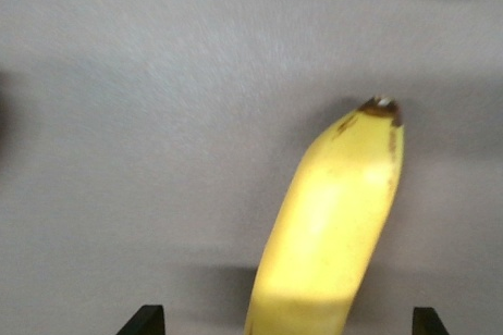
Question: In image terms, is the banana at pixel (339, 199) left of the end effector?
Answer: No

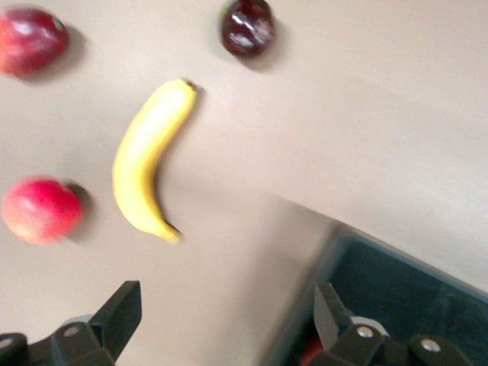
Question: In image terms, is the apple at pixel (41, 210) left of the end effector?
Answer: Yes

